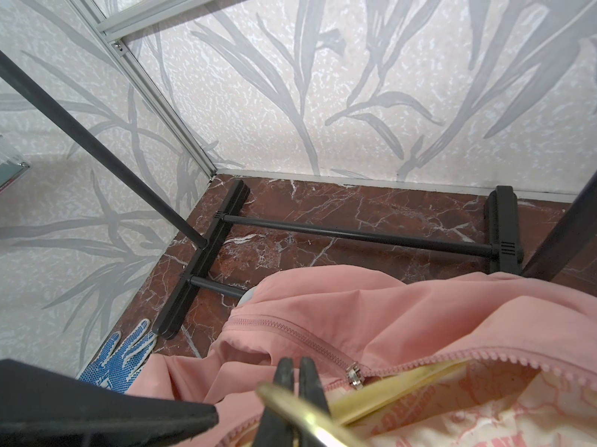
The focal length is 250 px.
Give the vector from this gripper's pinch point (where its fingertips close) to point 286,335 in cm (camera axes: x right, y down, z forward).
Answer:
(-1.2, 5.7, 16.2)

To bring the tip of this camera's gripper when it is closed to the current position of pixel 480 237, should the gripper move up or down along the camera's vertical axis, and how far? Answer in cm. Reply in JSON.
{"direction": "up", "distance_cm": 3.0}

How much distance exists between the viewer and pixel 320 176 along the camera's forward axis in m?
0.65

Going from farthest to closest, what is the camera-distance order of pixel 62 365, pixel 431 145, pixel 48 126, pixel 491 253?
pixel 62 365 > pixel 48 126 > pixel 431 145 > pixel 491 253

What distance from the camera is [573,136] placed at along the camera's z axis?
0.37 meters

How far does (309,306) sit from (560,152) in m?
0.45

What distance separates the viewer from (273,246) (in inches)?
22.01

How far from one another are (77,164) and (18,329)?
1.117 feet

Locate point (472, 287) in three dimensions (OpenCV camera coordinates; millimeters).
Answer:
(132, 45, 193)

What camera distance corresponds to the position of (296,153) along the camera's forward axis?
632mm

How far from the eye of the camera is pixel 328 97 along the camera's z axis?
0.48 m

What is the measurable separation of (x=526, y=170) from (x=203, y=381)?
0.57m

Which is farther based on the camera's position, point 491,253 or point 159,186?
point 159,186

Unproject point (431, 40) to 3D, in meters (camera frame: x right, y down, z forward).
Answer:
(0.183, -0.235, 0.351)

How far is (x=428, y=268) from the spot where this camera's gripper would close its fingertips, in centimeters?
39.5

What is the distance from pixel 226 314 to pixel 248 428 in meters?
0.36

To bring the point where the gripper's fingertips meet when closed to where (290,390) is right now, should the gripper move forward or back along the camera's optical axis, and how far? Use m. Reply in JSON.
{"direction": "back", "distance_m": 0.019}

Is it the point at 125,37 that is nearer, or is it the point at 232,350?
the point at 232,350

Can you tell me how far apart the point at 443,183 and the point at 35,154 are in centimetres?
82.3

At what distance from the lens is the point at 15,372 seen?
0.08m

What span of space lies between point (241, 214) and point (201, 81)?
30.0cm

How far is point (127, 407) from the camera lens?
90 mm

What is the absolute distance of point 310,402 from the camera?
0.07m

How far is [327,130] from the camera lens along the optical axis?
1.772 ft

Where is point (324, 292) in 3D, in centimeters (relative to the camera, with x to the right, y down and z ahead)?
(3.0, 7.5, 29.3)

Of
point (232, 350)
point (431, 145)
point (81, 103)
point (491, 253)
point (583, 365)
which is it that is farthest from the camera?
point (81, 103)

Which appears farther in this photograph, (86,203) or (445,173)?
(86,203)
